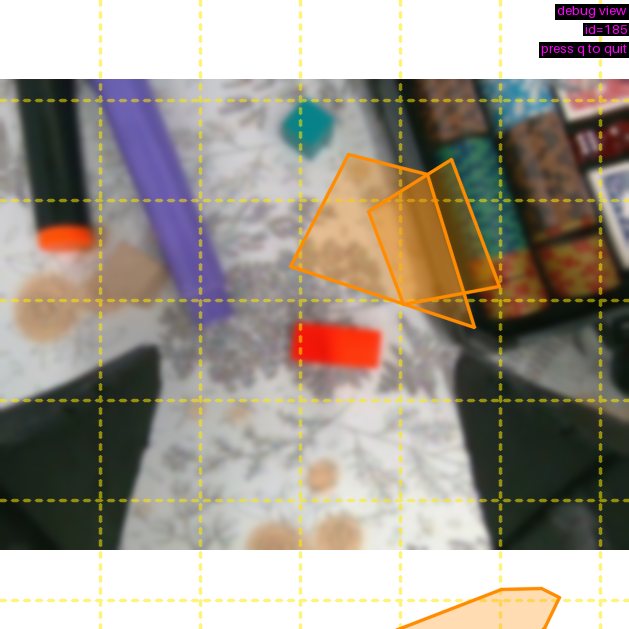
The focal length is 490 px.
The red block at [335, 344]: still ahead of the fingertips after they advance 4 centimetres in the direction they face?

yes

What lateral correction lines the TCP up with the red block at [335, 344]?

right by 1.8 centimetres

